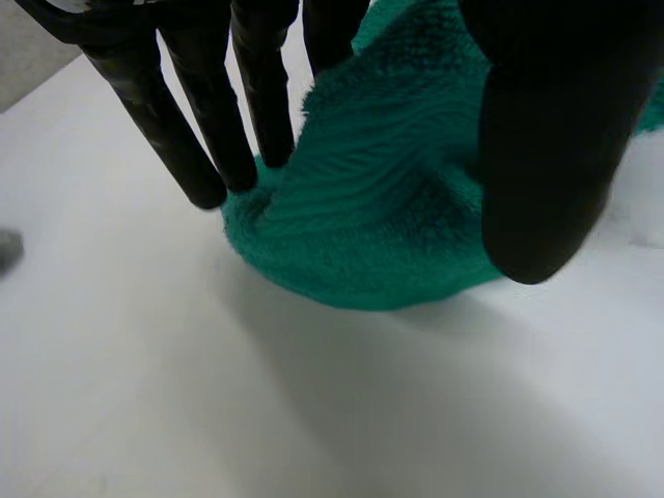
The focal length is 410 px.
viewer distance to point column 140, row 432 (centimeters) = 18.3
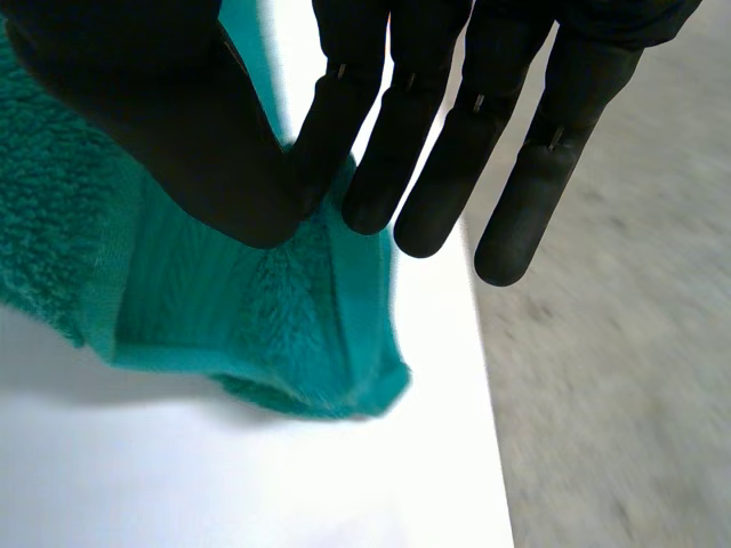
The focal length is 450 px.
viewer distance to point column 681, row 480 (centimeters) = 39.9
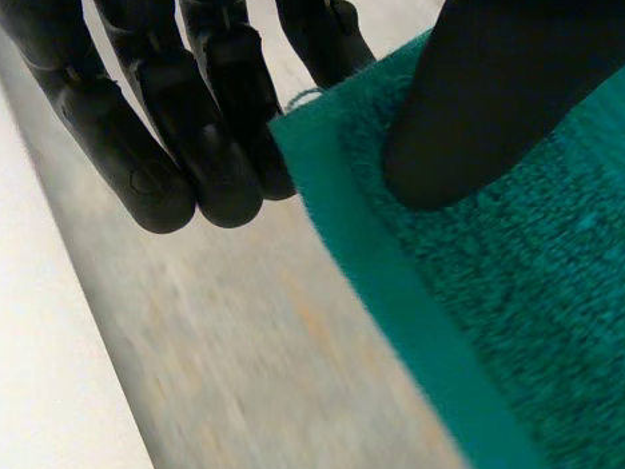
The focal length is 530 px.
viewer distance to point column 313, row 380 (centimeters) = 52.4
